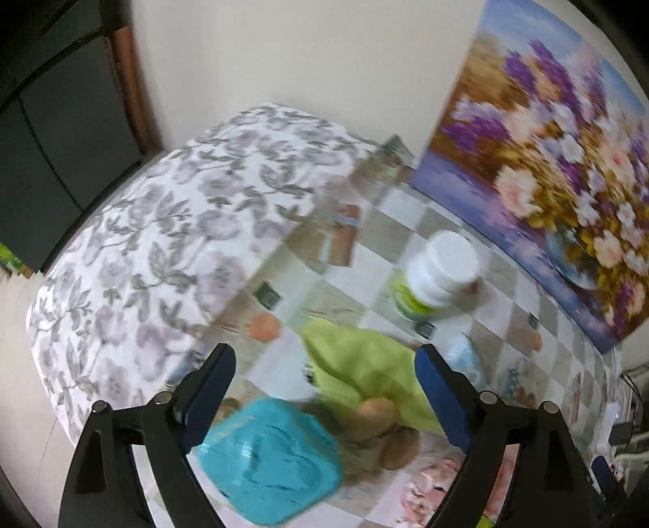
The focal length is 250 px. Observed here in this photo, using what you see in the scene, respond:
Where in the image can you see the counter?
[503,292]

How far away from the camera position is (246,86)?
1.557ft

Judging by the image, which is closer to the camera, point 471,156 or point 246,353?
point 246,353

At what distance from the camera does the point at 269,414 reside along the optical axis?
0.434ft

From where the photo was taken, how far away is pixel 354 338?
20.9 cm

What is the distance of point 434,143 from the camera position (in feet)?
0.962

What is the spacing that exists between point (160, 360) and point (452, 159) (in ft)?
1.471

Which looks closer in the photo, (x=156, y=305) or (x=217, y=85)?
(x=156, y=305)

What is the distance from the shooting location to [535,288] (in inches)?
11.73

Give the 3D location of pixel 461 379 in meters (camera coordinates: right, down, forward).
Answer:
(0.053, 0.038, 0.079)

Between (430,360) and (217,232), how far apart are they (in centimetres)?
27.8

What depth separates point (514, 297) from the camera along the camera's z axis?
0.286 metres

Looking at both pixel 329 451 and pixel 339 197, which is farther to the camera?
pixel 339 197

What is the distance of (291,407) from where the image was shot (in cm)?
14.2

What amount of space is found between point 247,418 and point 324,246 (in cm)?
20.2

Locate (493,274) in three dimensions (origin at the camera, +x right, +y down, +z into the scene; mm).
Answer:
(247, -6, 301)

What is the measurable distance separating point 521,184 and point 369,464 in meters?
0.395

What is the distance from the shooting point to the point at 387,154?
365 mm
